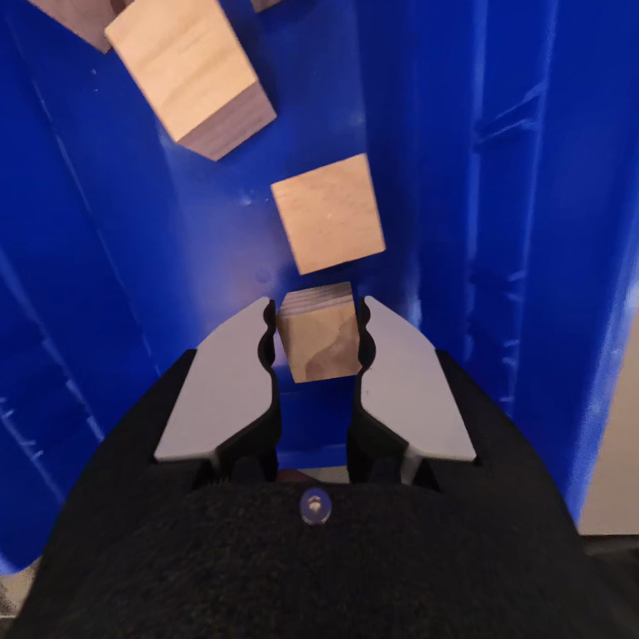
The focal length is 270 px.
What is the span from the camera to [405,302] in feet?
0.537

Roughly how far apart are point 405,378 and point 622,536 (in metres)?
0.417

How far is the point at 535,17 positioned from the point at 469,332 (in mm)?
94

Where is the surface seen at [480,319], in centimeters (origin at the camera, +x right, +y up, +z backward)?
(6.4, 0.0, -10.6)

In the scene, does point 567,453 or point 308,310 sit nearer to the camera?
point 567,453

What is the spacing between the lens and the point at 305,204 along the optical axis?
0.361 feet

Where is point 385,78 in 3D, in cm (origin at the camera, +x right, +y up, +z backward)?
(3.1, 11.3, -12.5)

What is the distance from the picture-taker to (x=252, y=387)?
0.255 feet

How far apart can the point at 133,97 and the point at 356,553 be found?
199 mm

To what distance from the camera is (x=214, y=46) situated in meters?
0.093

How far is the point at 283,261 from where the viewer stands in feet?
0.522

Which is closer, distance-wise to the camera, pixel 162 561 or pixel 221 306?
pixel 162 561

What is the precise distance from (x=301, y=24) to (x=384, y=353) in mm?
150

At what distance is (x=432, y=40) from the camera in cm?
10.5

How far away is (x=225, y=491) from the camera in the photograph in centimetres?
5.1

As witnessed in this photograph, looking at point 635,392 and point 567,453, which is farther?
point 635,392

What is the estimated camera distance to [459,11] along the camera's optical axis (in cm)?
8.8

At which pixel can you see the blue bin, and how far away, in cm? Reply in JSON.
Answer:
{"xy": [519, 207], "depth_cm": 7.9}
